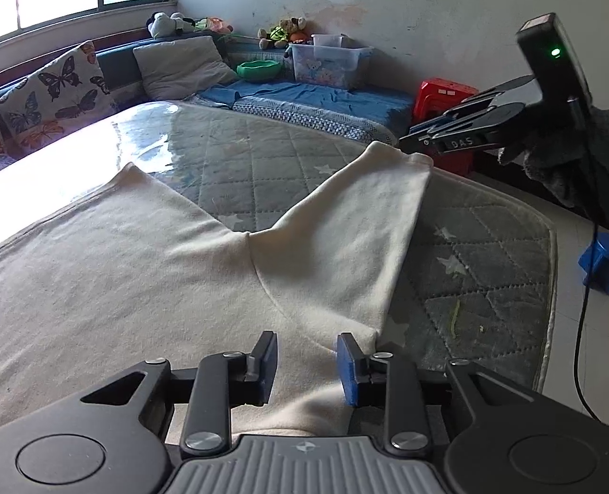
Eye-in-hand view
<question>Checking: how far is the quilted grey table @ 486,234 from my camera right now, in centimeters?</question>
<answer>28.2 centimeters</answer>
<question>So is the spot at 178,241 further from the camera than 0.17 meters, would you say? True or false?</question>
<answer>true</answer>
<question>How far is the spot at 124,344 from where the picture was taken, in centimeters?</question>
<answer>18.0 centimeters</answer>
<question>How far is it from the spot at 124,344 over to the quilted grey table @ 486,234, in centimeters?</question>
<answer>29.1 centimeters</answer>
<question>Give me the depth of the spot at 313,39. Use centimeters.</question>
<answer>182.4 centimeters</answer>
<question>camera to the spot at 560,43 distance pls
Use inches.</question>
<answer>6.6 inches</answer>
